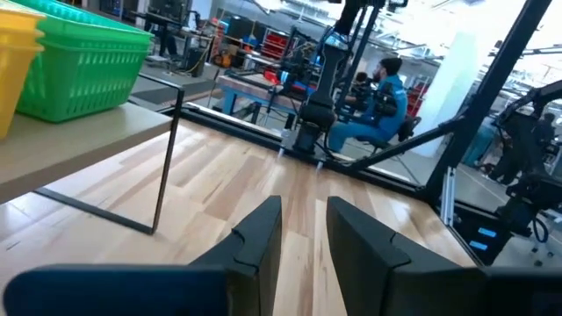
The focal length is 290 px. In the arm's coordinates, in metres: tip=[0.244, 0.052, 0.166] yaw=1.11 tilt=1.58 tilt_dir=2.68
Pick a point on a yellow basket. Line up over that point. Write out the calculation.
Yellow basket: pixel (16, 56)
Where the gripper would land: below the image
Offset right in the image ≈ -0.152 m
Offset up in the image ≈ 0.051 m
Image right, in the arm's axes = (cos(yaw), sin(yaw)) = (cos(1.11), sin(1.11)) = (0.445, 0.896)
Image up, in the arm's axes = (-sin(yaw), cos(yaw)) = (-0.896, 0.445)
Move = offset right · image right + offset up · image up = -0.152 · (0.445, 0.896) + 0.051 · (-0.896, 0.445) = (-0.113, -0.113) m
Target = tip + move = (0.244, 0.052) + (-0.113, -0.113) = (0.131, -0.061) m
Distance to move = √((-0.113)² + (-0.113)²) = 0.160 m
Lined up already (within 0.02 m)? 0.160 ≥ 0.02, so no
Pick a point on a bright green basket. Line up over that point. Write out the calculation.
Bright green basket: pixel (84, 70)
Where the gripper would land: below the image
Offset right in the image ≈ -0.153 m
Offset up in the image ≈ 0.104 m
Image right, in the arm's axes = (cos(yaw), sin(yaw)) = (cos(1.11), sin(1.11)) = (0.445, 0.896)
Image up, in the arm's axes = (-sin(yaw), cos(yaw)) = (-0.896, 0.445)
Move = offset right · image right + offset up · image up = -0.153 · (0.445, 0.896) + 0.104 · (-0.896, 0.445) = (-0.161, -0.091) m
Target = tip + move = (0.244, 0.052) + (-0.161, -0.091) = (0.083, -0.039) m
Distance to move = √((-0.161)² + (-0.091)²) = 0.185 m
Lined up already (within 0.02 m)? 0.185 ≥ 0.02, so no
